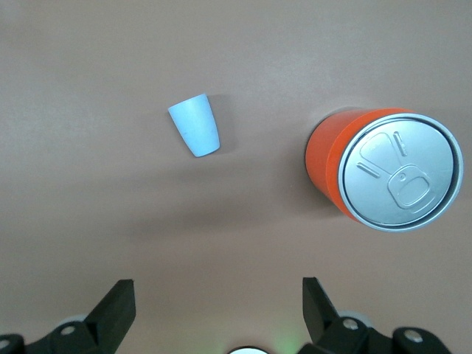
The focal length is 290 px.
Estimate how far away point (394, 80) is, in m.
0.550
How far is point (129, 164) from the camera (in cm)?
61.1
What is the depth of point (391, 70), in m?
0.547
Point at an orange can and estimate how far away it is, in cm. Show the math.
Location: (387, 164)
Edges: (384, 108), (384, 230)
Apparent size = 230 - 108 = 122 px
True size ≈ 17.0 cm
Distance = focal length · true size / apparent size = 290 · 17.0 / 122 = 40.4 cm
